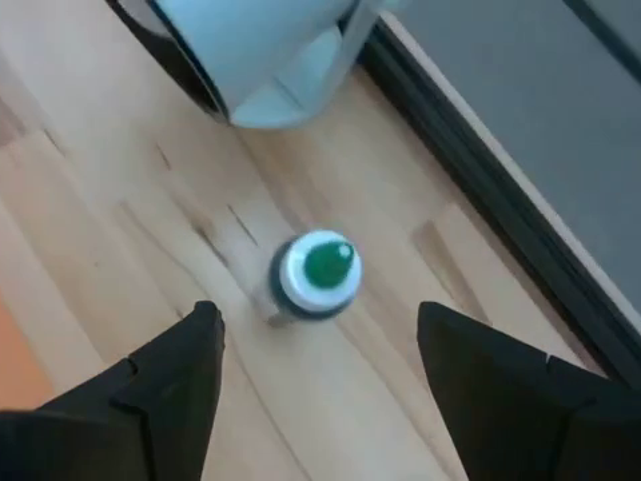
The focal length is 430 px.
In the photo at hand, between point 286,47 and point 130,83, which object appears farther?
point 130,83

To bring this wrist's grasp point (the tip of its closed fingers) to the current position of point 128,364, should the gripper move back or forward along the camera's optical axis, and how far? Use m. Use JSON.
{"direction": "back", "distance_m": 0.040}

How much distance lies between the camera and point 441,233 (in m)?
0.263

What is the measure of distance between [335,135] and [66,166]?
0.155 metres

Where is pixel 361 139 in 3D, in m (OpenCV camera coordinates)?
(0.024, -0.061, 0.267)

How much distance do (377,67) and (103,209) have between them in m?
0.181

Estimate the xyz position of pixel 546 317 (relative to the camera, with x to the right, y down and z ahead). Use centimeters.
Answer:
(13.2, 4.5, 26.5)

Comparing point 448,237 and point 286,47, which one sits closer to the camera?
point 286,47

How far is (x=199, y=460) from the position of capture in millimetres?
84

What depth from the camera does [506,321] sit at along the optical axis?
259mm

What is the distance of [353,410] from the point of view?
0.229 meters

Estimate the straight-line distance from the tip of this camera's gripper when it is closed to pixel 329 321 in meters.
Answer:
0.130

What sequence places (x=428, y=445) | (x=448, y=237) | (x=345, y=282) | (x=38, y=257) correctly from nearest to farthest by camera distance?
1. (x=345, y=282)
2. (x=38, y=257)
3. (x=428, y=445)
4. (x=448, y=237)

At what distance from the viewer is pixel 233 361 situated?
221 millimetres

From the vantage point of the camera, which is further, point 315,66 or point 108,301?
point 315,66

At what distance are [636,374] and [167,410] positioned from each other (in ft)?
0.946

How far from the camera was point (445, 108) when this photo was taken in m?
0.261

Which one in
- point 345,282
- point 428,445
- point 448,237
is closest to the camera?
point 345,282

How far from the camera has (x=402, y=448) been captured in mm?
230

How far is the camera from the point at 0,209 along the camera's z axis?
212 mm

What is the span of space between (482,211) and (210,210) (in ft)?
0.527

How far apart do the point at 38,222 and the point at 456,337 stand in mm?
218

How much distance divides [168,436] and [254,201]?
185 mm

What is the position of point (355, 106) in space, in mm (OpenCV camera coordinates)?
(21, -83, 271)

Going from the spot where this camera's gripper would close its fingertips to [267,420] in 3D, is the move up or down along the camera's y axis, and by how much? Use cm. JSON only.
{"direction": "down", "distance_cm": 7.2}

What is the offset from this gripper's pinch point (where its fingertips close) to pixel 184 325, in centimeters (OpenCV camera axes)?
(-2.9, -0.1, -2.0)

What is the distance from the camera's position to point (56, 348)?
0.667 feet
